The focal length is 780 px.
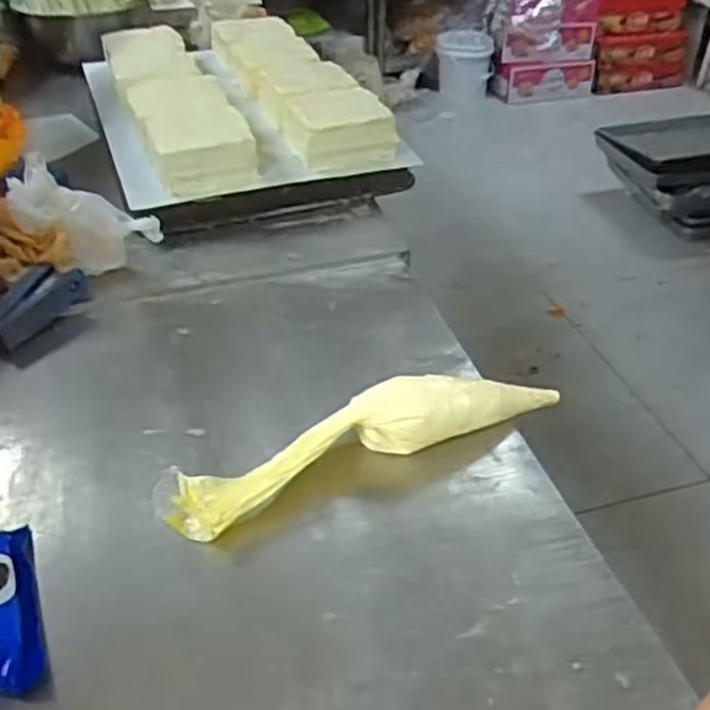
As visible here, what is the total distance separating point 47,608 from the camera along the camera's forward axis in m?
0.577

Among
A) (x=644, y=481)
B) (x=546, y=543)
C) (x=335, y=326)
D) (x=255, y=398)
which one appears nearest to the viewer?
(x=546, y=543)

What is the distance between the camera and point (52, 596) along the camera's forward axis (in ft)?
1.911

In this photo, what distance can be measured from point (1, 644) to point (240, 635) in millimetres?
158

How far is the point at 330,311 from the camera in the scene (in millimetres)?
895

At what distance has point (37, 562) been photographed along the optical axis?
608 mm

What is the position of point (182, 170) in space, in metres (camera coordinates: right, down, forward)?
(-0.222, -0.238, 1.010)

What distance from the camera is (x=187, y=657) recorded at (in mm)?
534

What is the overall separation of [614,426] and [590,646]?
1447 millimetres

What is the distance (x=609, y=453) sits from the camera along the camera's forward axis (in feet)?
5.998

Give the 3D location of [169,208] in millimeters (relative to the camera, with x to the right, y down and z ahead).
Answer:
(-235, -185, 993)

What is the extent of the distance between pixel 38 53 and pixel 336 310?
101.8 cm

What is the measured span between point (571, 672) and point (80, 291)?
64.9 cm

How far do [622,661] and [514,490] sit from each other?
167 mm

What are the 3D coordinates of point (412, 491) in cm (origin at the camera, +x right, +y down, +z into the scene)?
(5.1, 12.1, 68.8)

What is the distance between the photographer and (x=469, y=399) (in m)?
0.702

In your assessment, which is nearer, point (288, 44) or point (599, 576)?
point (599, 576)

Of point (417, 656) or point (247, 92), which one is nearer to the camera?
point (417, 656)

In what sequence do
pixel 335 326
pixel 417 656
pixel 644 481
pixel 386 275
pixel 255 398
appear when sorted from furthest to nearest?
pixel 644 481 → pixel 386 275 → pixel 335 326 → pixel 255 398 → pixel 417 656

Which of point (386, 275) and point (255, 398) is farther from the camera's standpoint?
point (386, 275)

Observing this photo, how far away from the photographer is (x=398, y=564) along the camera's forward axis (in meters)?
0.599

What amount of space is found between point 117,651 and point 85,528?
0.404 feet

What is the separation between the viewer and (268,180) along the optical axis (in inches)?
41.62
